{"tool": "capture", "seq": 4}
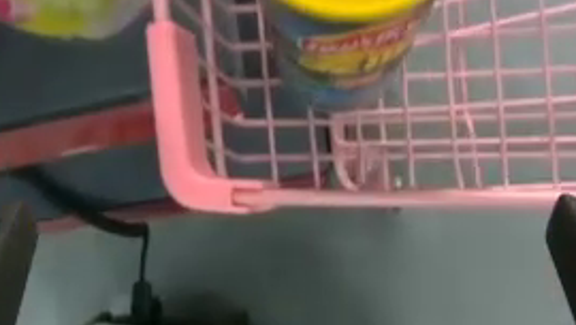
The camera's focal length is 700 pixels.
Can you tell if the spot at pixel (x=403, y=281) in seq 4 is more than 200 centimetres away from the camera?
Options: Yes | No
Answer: No
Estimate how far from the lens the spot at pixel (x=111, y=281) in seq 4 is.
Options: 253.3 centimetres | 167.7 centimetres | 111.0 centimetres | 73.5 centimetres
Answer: 111.0 centimetres
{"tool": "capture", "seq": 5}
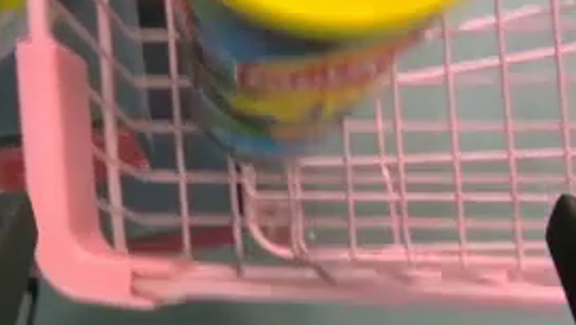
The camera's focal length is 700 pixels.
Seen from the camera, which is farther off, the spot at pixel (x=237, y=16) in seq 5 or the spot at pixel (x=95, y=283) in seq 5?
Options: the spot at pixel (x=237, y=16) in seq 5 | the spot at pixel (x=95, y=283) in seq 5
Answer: the spot at pixel (x=95, y=283) in seq 5
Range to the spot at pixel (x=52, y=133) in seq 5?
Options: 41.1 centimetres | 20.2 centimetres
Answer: 20.2 centimetres
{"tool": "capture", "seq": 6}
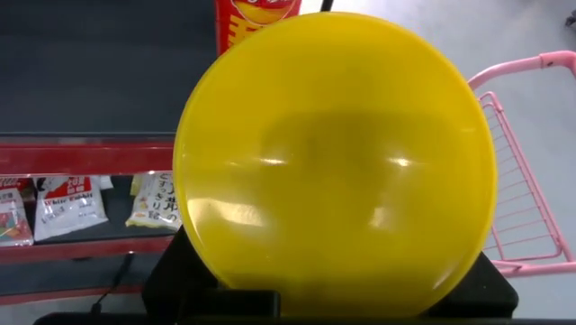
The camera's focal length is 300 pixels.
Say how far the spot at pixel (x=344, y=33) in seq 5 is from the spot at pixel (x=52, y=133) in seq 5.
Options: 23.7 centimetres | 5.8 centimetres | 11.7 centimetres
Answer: 11.7 centimetres
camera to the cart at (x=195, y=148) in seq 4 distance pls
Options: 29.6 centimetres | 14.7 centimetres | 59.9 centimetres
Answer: 29.6 centimetres
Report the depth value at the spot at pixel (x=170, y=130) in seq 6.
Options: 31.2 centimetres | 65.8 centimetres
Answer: 31.2 centimetres
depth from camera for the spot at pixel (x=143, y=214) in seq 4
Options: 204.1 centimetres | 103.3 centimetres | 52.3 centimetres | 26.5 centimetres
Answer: 103.3 centimetres
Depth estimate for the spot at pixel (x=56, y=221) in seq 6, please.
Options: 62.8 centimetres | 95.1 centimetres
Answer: 62.8 centimetres
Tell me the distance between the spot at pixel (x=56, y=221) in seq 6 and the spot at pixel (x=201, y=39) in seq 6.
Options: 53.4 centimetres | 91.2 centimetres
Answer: 53.4 centimetres
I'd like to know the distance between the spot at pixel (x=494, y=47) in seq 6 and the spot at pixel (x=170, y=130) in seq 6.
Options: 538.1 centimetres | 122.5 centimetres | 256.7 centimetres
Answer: 256.7 centimetres
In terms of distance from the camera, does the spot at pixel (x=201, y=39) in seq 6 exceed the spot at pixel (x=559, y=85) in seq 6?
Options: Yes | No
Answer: No
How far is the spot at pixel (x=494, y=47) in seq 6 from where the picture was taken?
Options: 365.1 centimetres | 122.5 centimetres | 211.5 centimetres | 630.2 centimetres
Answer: 211.5 centimetres
